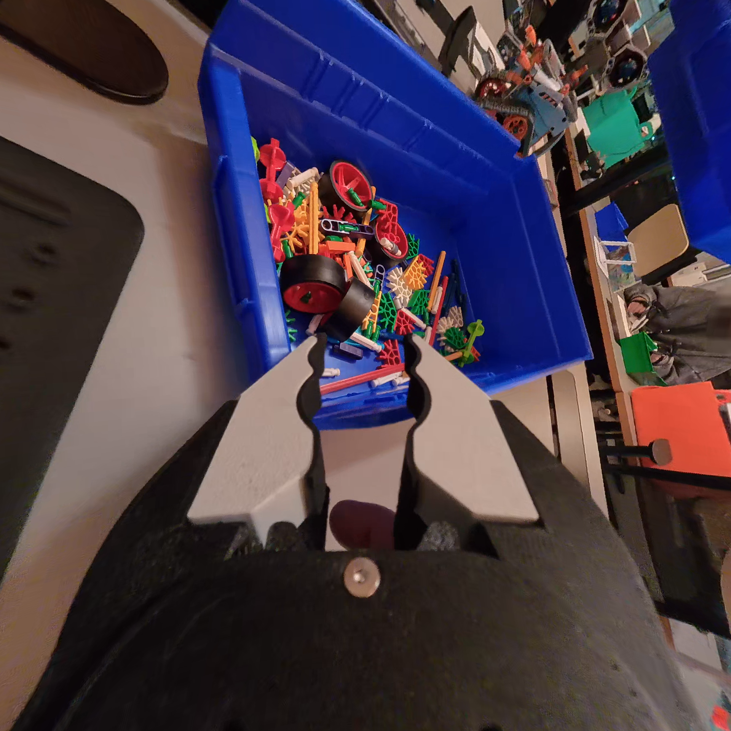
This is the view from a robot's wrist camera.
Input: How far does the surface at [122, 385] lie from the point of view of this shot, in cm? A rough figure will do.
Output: 15 centimeters
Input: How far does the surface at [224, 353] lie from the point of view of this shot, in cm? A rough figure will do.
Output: 18 centimeters
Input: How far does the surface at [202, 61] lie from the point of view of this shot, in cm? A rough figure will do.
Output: 16 centimeters
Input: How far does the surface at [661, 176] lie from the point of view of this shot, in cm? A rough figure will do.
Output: 246 centimeters
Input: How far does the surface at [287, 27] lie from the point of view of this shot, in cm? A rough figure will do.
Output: 16 centimeters
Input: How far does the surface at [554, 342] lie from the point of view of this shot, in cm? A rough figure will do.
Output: 29 centimeters
